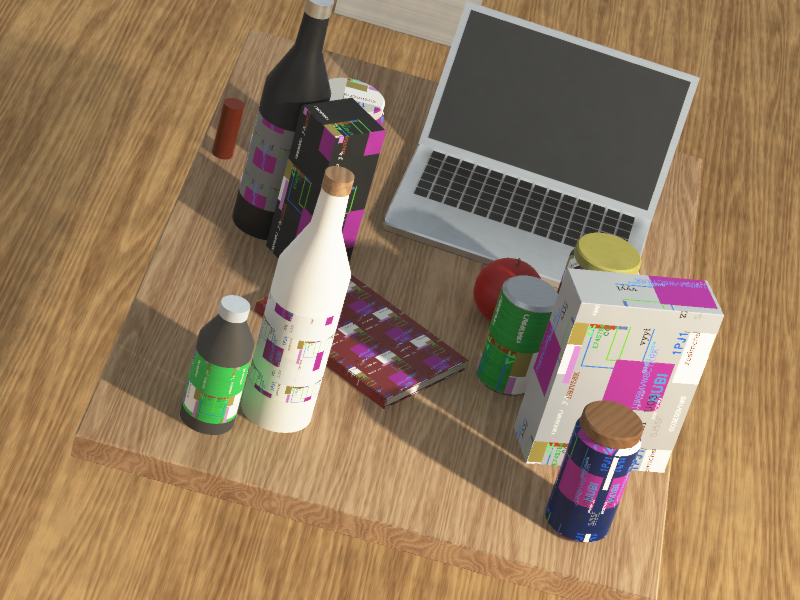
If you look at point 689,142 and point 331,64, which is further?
point 689,142

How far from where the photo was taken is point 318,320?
105.47 inches

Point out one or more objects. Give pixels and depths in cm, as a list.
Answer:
- box [318,150]: 291.9 cm
- can [516,334]: 286.0 cm

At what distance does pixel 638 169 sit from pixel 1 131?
61.42 inches

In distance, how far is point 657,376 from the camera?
277.7 cm

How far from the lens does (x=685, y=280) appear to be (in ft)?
9.12

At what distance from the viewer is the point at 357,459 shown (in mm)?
2752

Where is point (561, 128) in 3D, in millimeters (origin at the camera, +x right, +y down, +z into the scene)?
(200, -213, 3274)

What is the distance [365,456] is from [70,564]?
990mm

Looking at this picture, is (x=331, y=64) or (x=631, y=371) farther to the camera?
(x=331, y=64)

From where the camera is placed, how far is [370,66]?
343.7cm

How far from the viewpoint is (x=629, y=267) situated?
2.91 meters

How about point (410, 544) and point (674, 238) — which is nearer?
point (410, 544)

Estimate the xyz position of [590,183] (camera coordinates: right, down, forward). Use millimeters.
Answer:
(236, -144, 3271)

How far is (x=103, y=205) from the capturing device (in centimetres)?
437.4

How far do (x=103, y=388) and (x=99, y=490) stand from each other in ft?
3.46

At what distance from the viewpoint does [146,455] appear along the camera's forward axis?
8.780 ft

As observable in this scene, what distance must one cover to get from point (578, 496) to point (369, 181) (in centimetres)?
48.2
